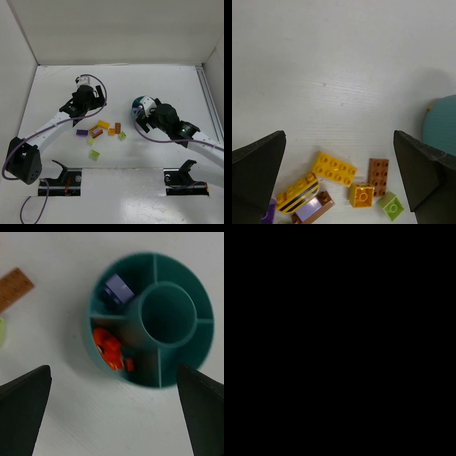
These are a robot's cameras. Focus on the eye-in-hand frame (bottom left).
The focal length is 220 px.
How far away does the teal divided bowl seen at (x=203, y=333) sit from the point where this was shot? ~263 mm.
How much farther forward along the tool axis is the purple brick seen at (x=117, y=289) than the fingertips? ~130 mm.
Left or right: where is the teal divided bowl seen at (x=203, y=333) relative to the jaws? Right.
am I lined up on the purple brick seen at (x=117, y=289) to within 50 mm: Yep.
